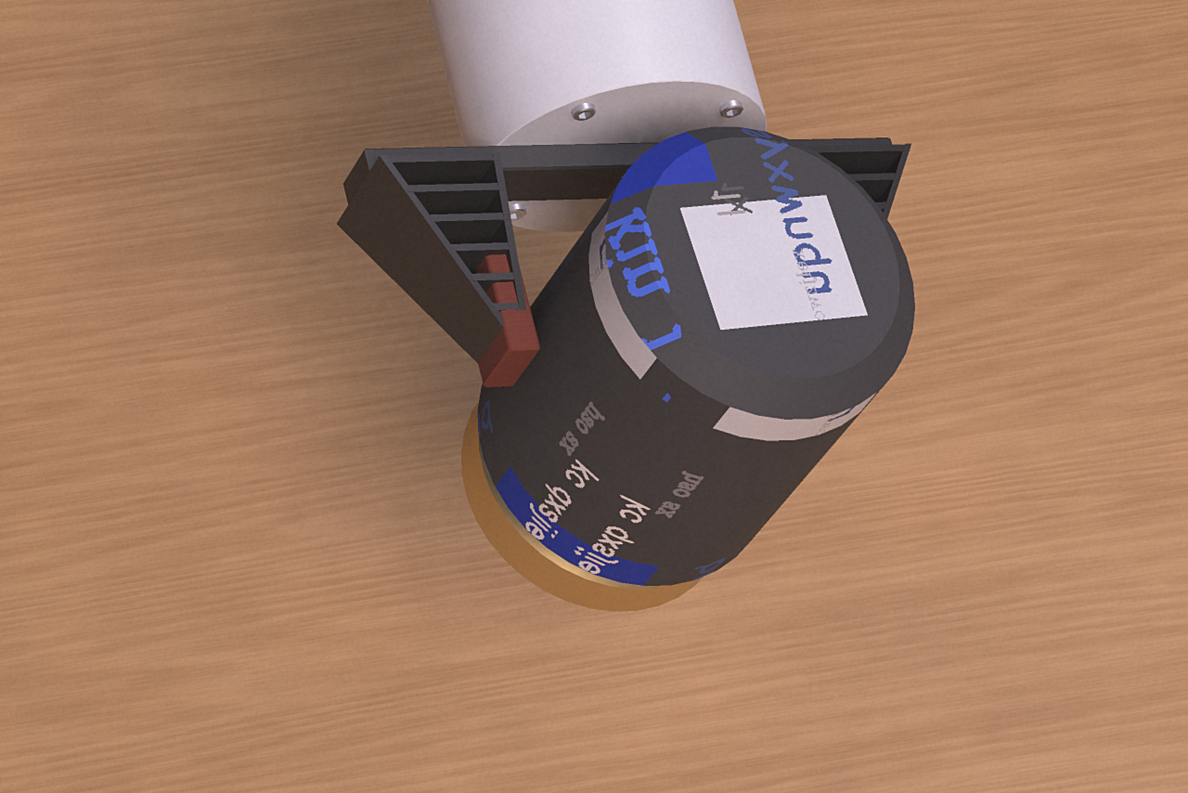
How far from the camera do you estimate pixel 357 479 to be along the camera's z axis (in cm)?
122.3

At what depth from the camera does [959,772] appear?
3.859 ft

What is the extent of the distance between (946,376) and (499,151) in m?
0.24

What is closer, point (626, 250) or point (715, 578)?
point (626, 250)

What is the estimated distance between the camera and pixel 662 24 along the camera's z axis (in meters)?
1.02

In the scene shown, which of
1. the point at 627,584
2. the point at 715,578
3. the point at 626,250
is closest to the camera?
the point at 626,250

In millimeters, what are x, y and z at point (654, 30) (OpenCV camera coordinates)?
(13, -76, 1021)

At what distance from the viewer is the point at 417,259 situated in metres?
1.01

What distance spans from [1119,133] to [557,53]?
0.29 m

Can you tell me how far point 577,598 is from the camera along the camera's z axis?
41.04 inches

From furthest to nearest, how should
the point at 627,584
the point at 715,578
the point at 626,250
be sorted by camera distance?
the point at 715,578 > the point at 627,584 > the point at 626,250

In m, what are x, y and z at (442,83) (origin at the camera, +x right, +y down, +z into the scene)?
(-0.040, -0.082, 1.289)

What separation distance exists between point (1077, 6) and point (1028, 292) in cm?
9.2

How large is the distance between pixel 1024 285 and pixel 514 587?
0.509 ft

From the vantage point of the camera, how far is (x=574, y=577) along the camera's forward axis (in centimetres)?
103.6

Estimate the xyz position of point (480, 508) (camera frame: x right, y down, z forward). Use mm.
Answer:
(-24, 24, 1043)

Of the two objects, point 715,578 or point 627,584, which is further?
point 715,578

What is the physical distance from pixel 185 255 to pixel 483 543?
11.6cm

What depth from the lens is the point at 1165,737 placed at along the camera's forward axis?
46.47 inches

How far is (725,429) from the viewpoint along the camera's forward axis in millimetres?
974

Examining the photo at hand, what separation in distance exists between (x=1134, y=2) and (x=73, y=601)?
1.062 ft

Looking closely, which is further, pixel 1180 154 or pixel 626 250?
pixel 1180 154

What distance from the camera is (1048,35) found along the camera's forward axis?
50.95 inches
